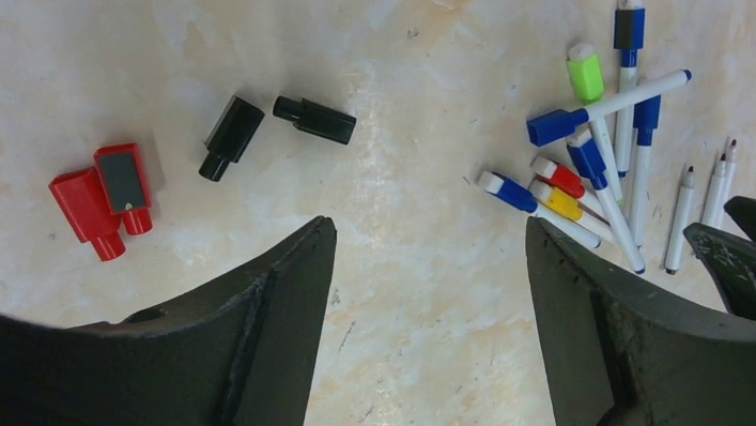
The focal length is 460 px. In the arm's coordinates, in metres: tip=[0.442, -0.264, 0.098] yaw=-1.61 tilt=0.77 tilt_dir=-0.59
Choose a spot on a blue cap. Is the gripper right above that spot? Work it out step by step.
Blue cap: pixel (555, 125)
Going straight down, the gripper lands at: (352, 175)
Offset right in the picture ~ 0.111 m
Offset up in the picture ~ 0.018 m
Picture right, in the arm's axes = (cos(yaw), sin(yaw)) = (cos(-1.61), sin(-1.61)) = (-0.039, -0.999)
Picture up, in the arm's axes = (-sin(yaw), cos(yaw)) = (0.999, -0.039)
Move = offset right * picture right + offset up * picture up = 0.111 * (-0.039, -0.999) + 0.018 * (0.999, -0.039) = (0.014, -0.112) m
New position = tip + move = (0.442, -0.264) + (0.014, -0.112) = (0.456, -0.376) m
Length of the move = sqrt(0.014**2 + (-0.112)**2) = 0.113 m
Lined up (within 0.02 m)? 0.113 >= 0.02, so no
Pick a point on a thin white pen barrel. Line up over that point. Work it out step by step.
Thin white pen barrel: pixel (612, 209)
Going straight down, the gripper lands at: (352, 175)
Offset right in the picture ~ 0.164 m
Offset up in the picture ~ -0.038 m
Picture right, in the arm's axes = (cos(yaw), sin(yaw)) = (cos(-1.61), sin(-1.61)) = (-0.039, -0.999)
Picture up, in the arm's axes = (-sin(yaw), cos(yaw)) = (0.999, -0.039)
Move = offset right * picture right + offset up * picture up = 0.164 * (-0.039, -0.999) + (-0.038) * (0.999, -0.039) = (-0.044, -0.162) m
New position = tip + move = (0.442, -0.264) + (-0.044, -0.162) = (0.398, -0.426) m
Length of the move = sqrt((-0.044)**2 + (-0.162)**2) = 0.168 m
Lined up before moving (within 0.02 m)? 0.168 >= 0.02, so no
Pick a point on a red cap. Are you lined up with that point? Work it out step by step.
Red cap: pixel (76, 189)
Going straight down, the gripper lands at: (352, 175)
Offset right in the picture ~ -0.104 m
Offset up in the picture ~ 0.010 m (measured parallel to the ground, though from here the point appears below the landing spot)
Picture right, in the arm's axes = (cos(yaw), sin(yaw)) = (cos(-1.61), sin(-1.61)) = (-0.039, -0.999)
Picture up, in the arm's axes = (-sin(yaw), cos(yaw)) = (0.999, -0.039)
Move = offset right * picture right + offset up * picture up = -0.104 * (-0.039, -0.999) + 0.010 * (0.999, -0.039) = (0.014, 0.104) m
New position = tip + move = (0.442, -0.264) + (0.014, 0.104) = (0.456, -0.160) m
Length of the move = sqrt(0.014**2 + 0.104**2) = 0.105 m
Lined up (within 0.02 m)? 0.105 >= 0.02, so no
